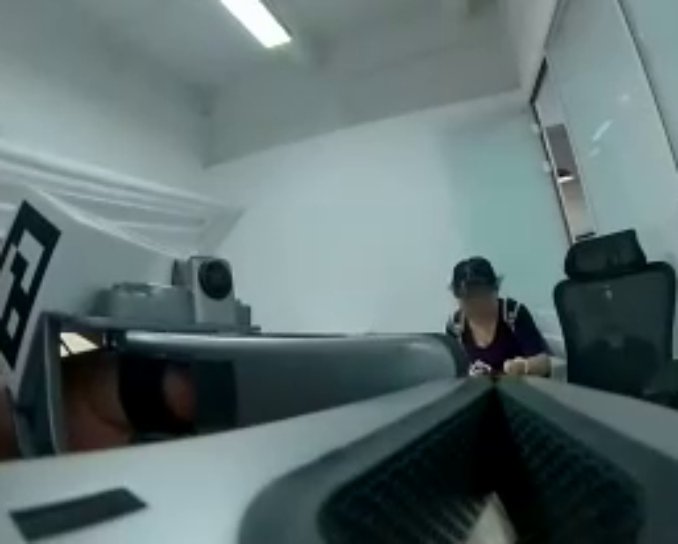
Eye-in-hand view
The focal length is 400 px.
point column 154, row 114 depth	3.4 metres.
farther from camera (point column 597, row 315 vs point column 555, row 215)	Point column 555, row 215.
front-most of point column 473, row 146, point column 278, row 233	Point column 473, row 146.
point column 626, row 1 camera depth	0.9 metres.
